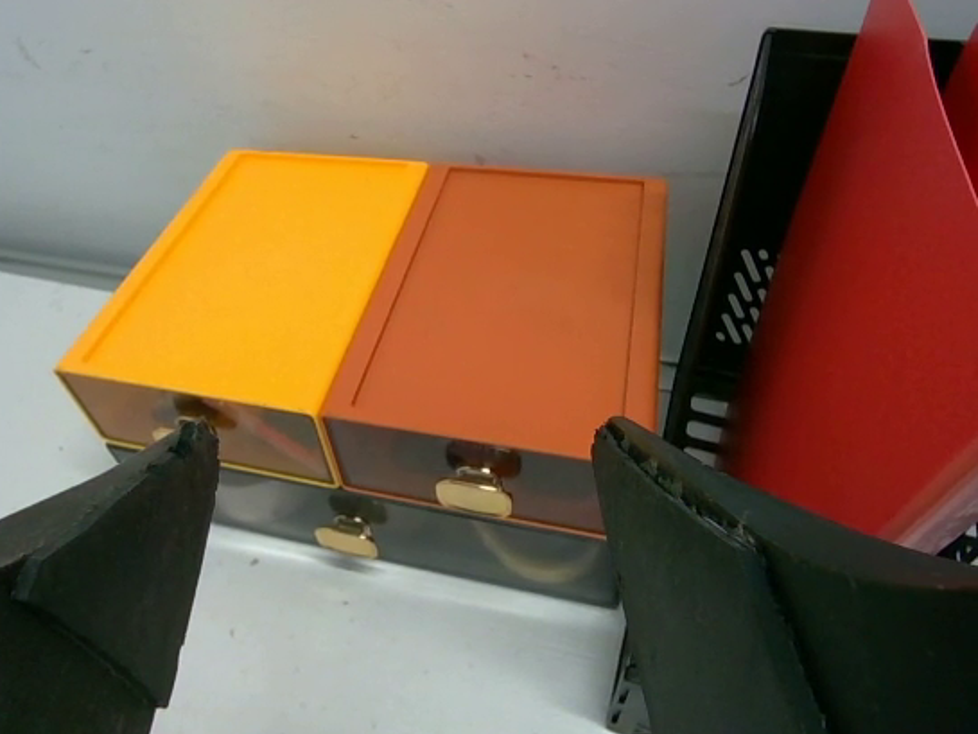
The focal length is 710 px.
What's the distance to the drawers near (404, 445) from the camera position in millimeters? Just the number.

354

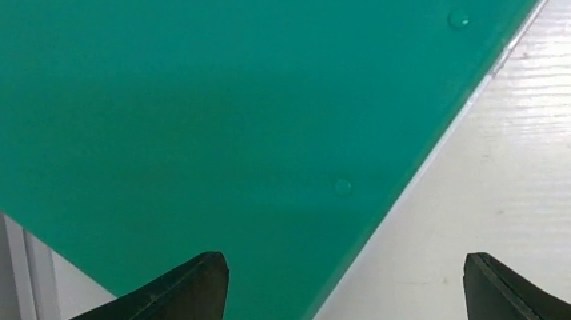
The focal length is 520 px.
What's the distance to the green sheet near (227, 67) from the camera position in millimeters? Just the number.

230

